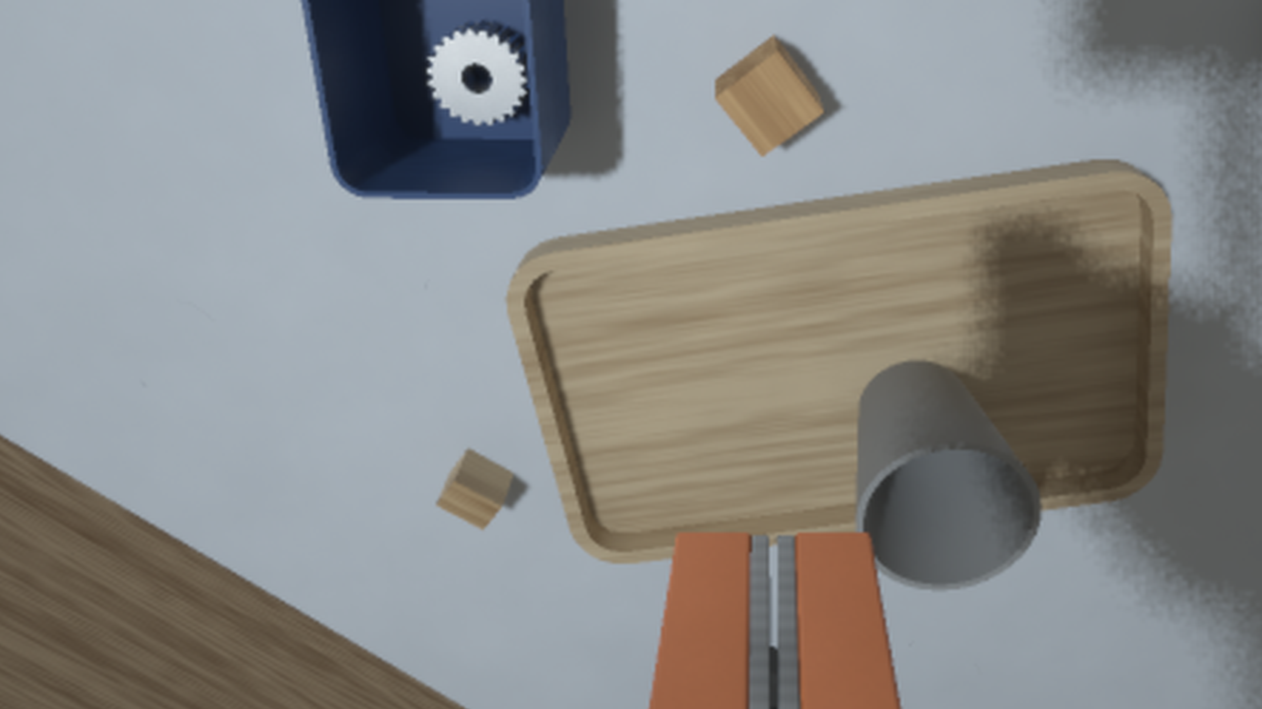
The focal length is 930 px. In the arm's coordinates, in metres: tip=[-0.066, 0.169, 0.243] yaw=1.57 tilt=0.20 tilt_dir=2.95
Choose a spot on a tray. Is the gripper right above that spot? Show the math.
Tray: at (819, 303)
Going straight down, the gripper lands at: (745, 105)
Gap right in the image ≈ 0.031 m
Gap up in the image ≈ -0.097 m
Image right, in the arm's axes = (cos(yaw), sin(yaw)) = (cos(1.57), sin(1.57)) = (0.001, 1.000)
Image up, in the arm's axes = (-sin(yaw), cos(yaw)) = (-1.000, 0.001)
Move = gap right · image right + gap up · image up = 0.031 · (0.001, 1.000) + (-0.097) · (-1.000, 0.001) = (0.097, 0.031) m
Goal = tip + move = (-0.066, 0.169) + (0.097, 0.031) = (0.031, 0.200) m
Distance to move = √(0.097² + 0.031²) = 0.102 m
Lined up (within 0.02 m)? 0.102 ≥ 0.02, so no
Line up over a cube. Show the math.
Cube: at (767, 95)
Going straight down, the gripper lands at: (745, 105)
Gap right in the image ≈ 0.009 m
Gap up in the image ≈ 0.003 m
Image right, in the arm's axes = (cos(yaw), sin(yaw)) = (cos(1.57), sin(1.57)) = (0.001, 1.000)
Image up, in the arm's axes = (-sin(yaw), cos(yaw)) = (-1.000, 0.001)
Move = gap right · image right + gap up · image up = 0.009 · (0.001, 1.000) + 0.003 · (-1.000, 0.001) = (-0.003, 0.009) m
Goal = tip + move = (-0.066, 0.169) + (-0.003, 0.009) = (-0.069, 0.178) m
Distance to move = √((-0.003)² + 0.009²) = 0.009 m
Lined up already (within 0.02 m)? 0.009 < 0.02, so yes
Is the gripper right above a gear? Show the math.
Gear: at (465, 78)
Going straight down, the gripper lands at: (745, 105)
Gap right in the image ≈ -0.104 m
Gap up in the image ≈ 0.009 m
Image right, in the arm's axes = (cos(yaw), sin(yaw)) = (cos(1.57), sin(1.57)) = (0.001, 1.000)
Image up, in the arm's axes = (-sin(yaw), cos(yaw)) = (-1.000, 0.001)
Move = gap right · image right + gap up · image up = -0.104 · (0.001, 1.000) + 0.009 · (-1.000, 0.001) = (-0.009, -0.104) m
Goal = tip + move = (-0.066, 0.169) + (-0.009, -0.104) = (-0.075, 0.065) m
Distance to move = √((-0.009)² + (-0.104)²) = 0.104 m
Lined up (within 0.02 m)? 0.104 ≥ 0.02, so no
